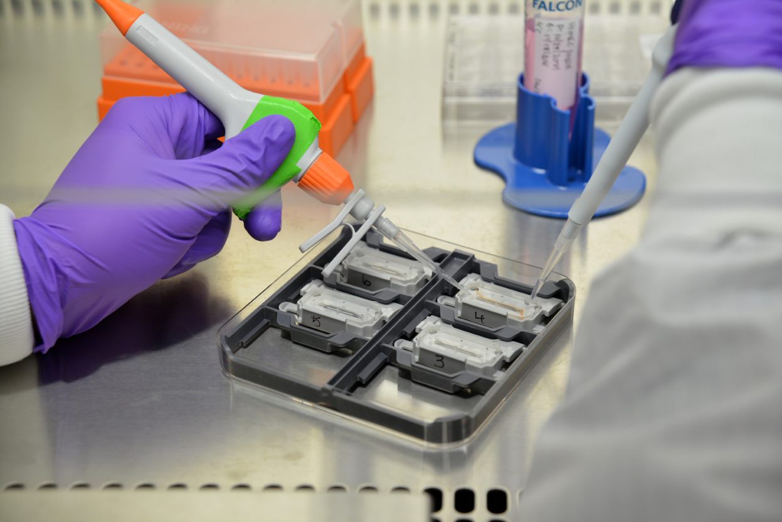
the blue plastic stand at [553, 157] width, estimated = 8.9 centimeters.
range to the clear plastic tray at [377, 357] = 64.3 centimeters.
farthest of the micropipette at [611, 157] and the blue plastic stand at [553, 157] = The blue plastic stand.
